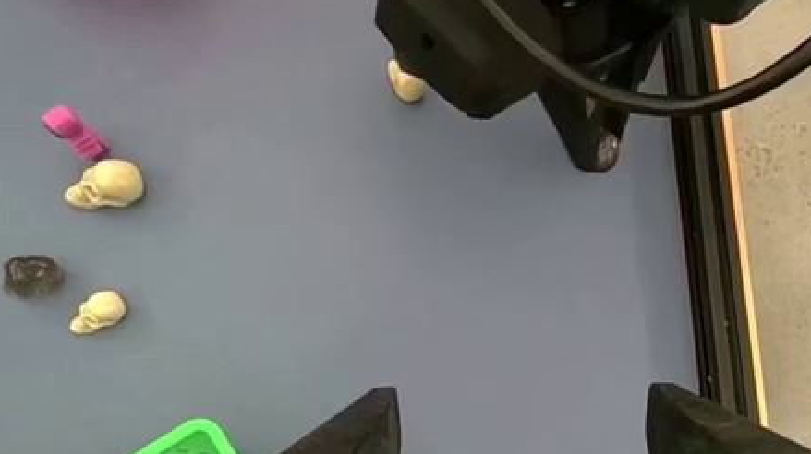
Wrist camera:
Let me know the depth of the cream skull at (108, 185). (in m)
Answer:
approximately 0.270 m
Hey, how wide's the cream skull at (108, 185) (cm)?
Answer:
approximately 2.0 cm
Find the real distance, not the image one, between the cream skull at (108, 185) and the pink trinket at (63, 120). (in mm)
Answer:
approximately 31 mm
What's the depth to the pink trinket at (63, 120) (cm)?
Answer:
approximately 25.7 cm
